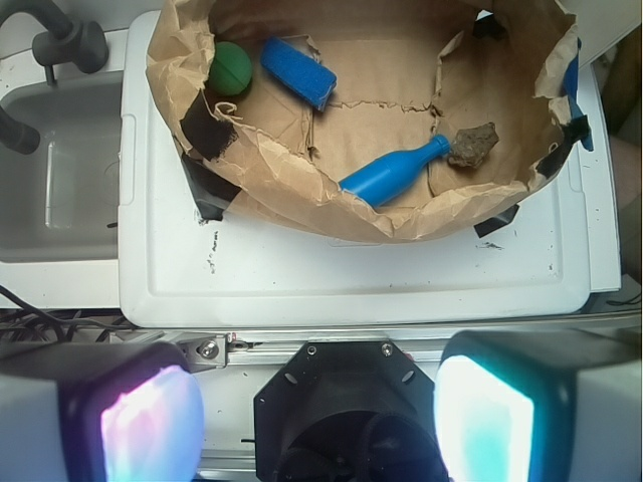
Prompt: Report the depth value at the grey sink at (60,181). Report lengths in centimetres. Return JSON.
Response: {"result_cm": 35.5}

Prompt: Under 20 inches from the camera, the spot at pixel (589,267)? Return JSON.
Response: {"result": true}

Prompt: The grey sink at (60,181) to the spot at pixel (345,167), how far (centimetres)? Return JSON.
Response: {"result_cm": 31.7}

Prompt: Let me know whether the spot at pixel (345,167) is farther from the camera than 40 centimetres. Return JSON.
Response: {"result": false}

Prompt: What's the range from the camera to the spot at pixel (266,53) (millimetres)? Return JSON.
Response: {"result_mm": 265}

